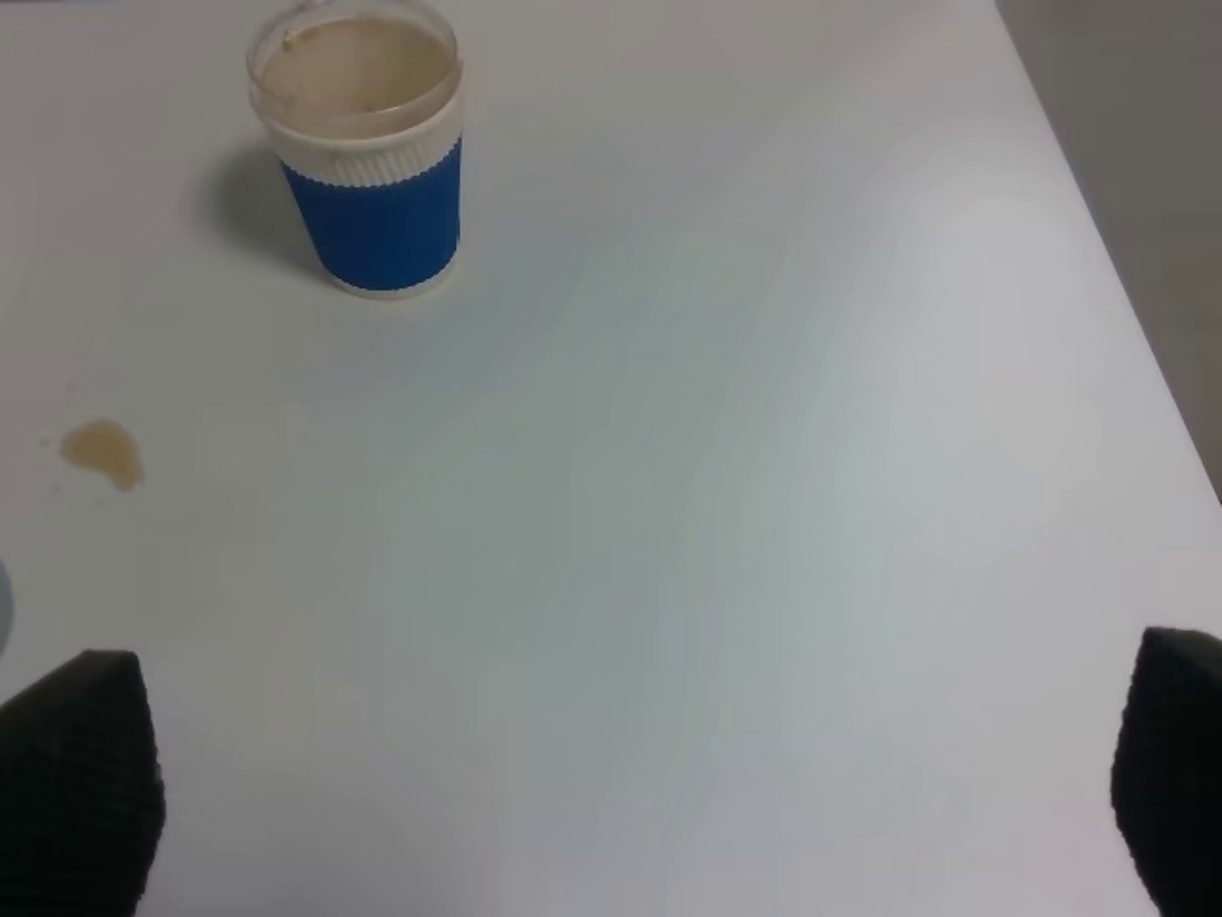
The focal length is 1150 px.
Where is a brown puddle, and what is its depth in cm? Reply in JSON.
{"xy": [102, 453], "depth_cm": 41.0}
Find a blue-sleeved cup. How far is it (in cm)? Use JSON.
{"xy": [365, 155], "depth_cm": 39.7}
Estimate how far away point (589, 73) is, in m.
0.558
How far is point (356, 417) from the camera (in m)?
0.424
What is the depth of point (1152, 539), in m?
0.397
